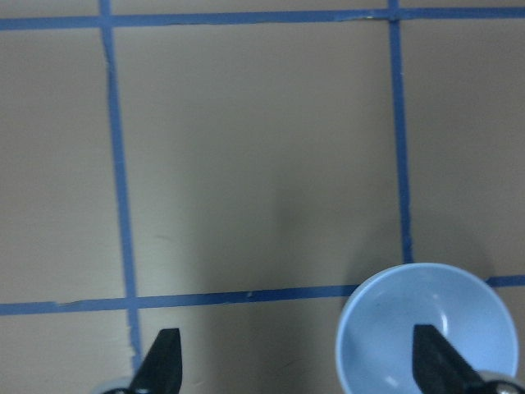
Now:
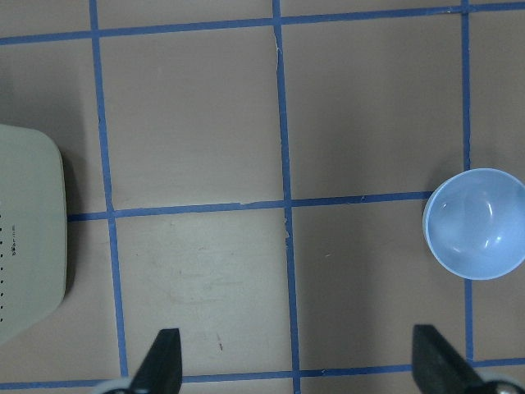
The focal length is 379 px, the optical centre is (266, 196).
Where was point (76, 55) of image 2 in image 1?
out of view
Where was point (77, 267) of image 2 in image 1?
out of view
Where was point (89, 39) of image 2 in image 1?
out of view
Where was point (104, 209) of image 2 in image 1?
out of view
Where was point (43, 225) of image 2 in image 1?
out of view
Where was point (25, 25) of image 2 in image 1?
out of view
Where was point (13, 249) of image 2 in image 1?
out of view
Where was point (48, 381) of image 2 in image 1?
out of view
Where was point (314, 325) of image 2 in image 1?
out of view
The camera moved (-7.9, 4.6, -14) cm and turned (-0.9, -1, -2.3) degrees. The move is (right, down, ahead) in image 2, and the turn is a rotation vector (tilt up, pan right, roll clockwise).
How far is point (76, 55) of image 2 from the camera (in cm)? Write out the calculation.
Same point in image 1: out of view, so can't triangulate
Estimated depth ≈ 49.6 cm
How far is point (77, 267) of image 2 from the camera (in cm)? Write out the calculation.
Same point in image 1: out of view, so can't triangulate
Estimated depth ≈ 51.8 cm
